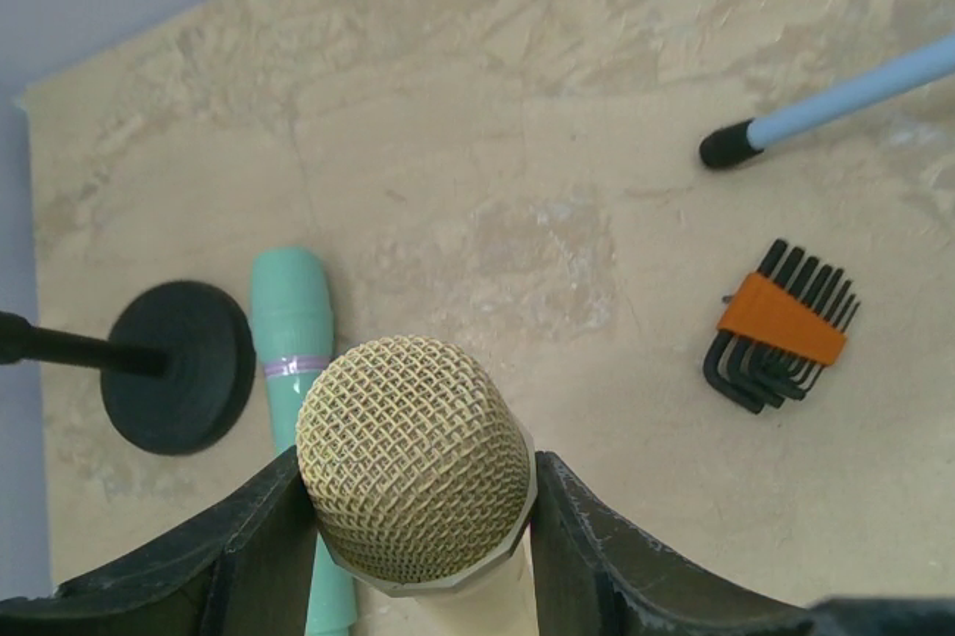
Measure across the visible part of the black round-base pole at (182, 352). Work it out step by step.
Physical span: about 10.6 cm
Edge pixels: (162, 454), (196, 282)
Apparent span = sqrt((196 - 162)^2 + (454 - 282)^2) = 175 px
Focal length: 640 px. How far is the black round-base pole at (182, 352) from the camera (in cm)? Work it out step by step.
Distance = focal length * physical span / apparent span = 640 * 10.6 / 175 = 38.8 cm
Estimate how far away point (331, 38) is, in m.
0.399
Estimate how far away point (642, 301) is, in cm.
31.5
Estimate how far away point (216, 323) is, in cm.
37.6
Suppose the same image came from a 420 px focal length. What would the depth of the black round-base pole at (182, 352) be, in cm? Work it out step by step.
Distance = focal length * physical span / apparent span = 420 * 10.6 / 175 = 25.4 cm
